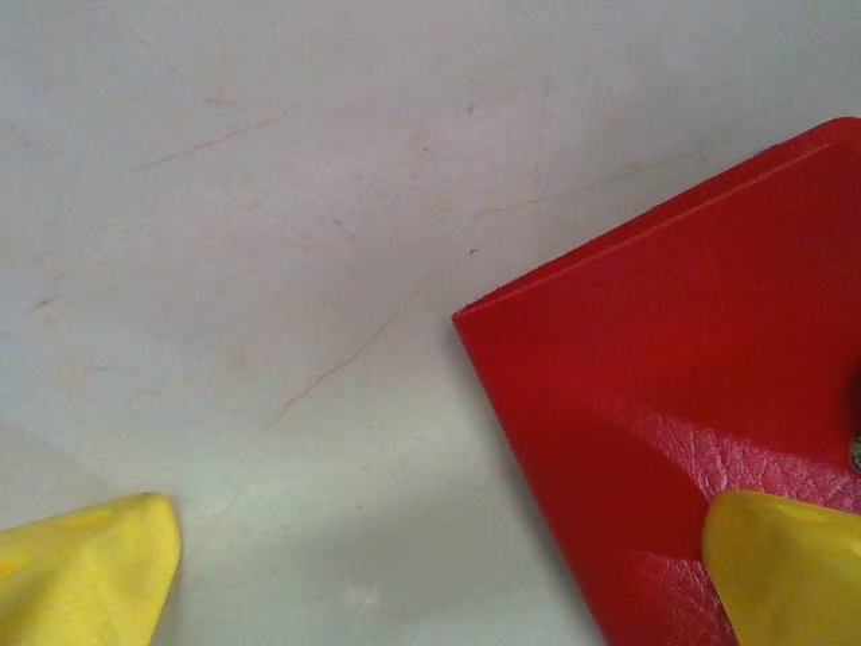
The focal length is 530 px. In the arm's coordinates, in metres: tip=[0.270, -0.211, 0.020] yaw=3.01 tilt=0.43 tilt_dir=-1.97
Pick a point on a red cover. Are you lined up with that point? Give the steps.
Red cover: pixel (667, 366)
Spot straight below the gripper: (436, 507)
Error right in the picture ~ 0.040 m
Error up in the picture ~ 0.026 m
Picture right, in the arm's axes = (cos(yaw), sin(yaw)) = (cos(3.01), sin(3.01)) = (-0.991, 0.131)
Picture up, in the arm's axes = (-sin(yaw), cos(yaw)) = (-0.131, -0.991)
Move = error right * picture right + error up * picture up = 0.040 * (-0.991, 0.131) + 0.026 * (-0.131, -0.991) = (-0.043, -0.021) m
Target = tip + move = (0.270, -0.211) + (-0.043, -0.021) = (0.227, -0.232) m
Distance to move = sqrt((-0.043)**2 + (-0.021)**2) = 0.048 m
Lined up (within 0.02 m)? 0.048 >= 0.02, so no
